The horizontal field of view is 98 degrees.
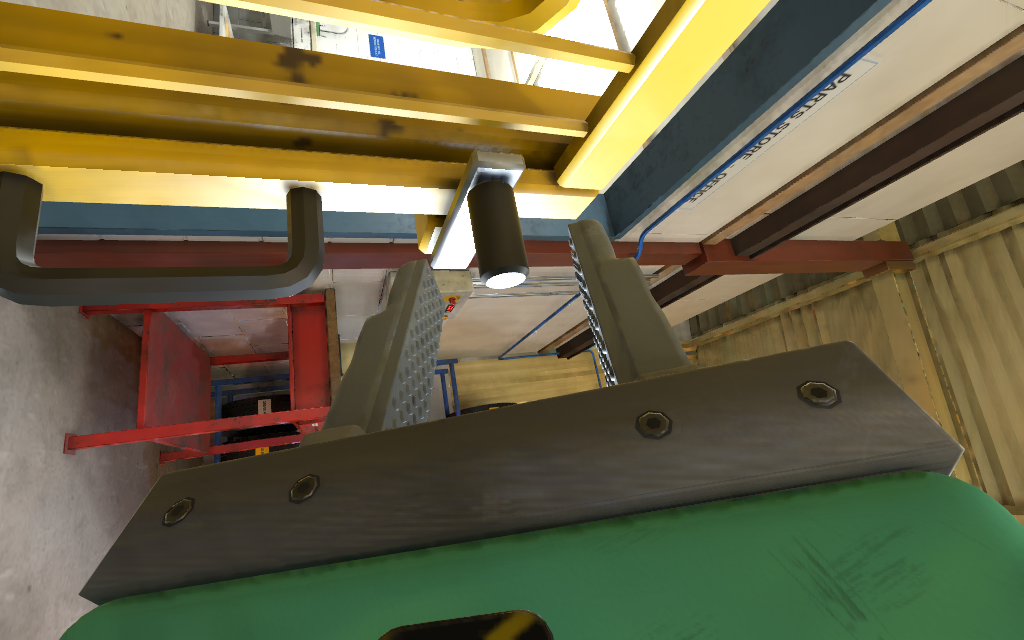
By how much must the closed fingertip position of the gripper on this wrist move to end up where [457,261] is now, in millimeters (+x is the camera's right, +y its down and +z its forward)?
(-24, -11, 71)

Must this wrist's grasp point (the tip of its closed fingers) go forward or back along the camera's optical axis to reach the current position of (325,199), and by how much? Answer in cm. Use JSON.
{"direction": "forward", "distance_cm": 1.9}

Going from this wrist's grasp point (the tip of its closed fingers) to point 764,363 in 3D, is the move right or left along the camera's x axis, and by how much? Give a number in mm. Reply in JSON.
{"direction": "right", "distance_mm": 38}

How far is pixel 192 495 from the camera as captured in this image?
2.73 inches

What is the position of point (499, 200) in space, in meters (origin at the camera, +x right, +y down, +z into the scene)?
(-0.004, -0.042, 0.158)

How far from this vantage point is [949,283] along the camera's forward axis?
2908mm

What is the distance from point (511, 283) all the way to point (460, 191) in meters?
0.041

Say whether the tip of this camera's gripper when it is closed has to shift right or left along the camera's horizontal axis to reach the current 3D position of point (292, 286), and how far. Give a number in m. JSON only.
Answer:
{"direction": "left", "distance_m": 0.071}

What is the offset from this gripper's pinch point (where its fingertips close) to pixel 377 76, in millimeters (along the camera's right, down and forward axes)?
(-49, -75, 19)

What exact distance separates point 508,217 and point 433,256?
7.2cm

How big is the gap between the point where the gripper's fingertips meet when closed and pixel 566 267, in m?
2.227

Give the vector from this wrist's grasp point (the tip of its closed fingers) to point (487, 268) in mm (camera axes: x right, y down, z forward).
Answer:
(-5, 1, 1)

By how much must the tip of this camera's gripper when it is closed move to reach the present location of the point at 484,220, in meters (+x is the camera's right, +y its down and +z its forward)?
(-0.007, -0.017, 0.005)

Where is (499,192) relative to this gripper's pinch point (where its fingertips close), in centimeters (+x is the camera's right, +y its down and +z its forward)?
(-0.1, -2.7, 0.8)

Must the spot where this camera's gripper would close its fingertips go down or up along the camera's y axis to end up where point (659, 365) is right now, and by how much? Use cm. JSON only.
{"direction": "down", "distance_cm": 2.7}

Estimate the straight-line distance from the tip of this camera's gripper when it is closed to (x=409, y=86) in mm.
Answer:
85

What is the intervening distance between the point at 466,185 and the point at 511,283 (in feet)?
0.131

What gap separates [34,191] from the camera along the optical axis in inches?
5.34

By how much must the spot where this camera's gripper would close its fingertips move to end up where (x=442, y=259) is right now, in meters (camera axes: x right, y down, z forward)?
(-0.031, -0.011, 0.066)

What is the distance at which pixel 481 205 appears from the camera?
158mm
